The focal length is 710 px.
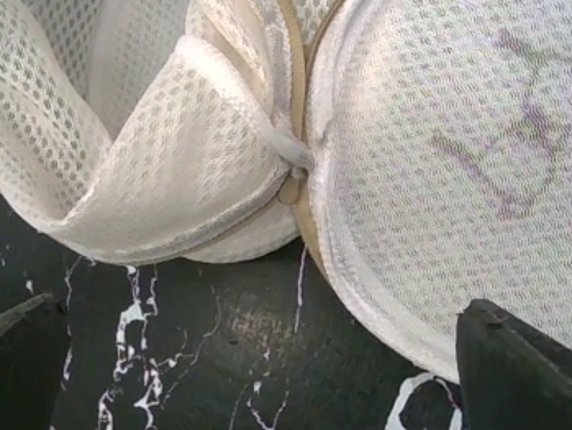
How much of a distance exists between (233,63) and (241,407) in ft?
0.433

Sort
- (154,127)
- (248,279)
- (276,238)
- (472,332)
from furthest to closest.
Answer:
(248,279), (276,238), (154,127), (472,332)

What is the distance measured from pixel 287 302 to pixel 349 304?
0.046 meters

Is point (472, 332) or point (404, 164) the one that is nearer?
point (472, 332)

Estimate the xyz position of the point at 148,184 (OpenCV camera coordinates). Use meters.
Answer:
(-0.040, -0.009, 0.210)

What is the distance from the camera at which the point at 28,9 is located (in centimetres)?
28.1

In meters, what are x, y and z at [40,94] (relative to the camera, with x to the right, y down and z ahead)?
(-0.091, -0.045, 0.266)

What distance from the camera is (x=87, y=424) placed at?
320mm

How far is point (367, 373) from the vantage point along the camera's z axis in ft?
0.805

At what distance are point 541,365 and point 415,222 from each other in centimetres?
13.3

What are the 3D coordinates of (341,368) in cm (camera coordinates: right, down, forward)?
(2.0, 5.5, 25.2)

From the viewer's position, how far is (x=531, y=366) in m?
0.103

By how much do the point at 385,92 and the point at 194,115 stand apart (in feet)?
0.215

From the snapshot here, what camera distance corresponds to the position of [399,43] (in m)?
0.235

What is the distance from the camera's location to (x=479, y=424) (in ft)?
0.429

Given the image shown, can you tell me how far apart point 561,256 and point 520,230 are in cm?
1.5

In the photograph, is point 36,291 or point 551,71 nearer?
point 551,71

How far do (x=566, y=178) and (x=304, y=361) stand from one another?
0.368ft

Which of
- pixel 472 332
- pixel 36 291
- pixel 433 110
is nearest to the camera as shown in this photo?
pixel 472 332

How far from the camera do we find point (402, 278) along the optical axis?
229mm

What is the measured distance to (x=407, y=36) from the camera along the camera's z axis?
0.235 metres

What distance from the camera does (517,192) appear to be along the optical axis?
8.67 inches

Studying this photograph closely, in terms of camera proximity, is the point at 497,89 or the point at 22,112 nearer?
the point at 497,89
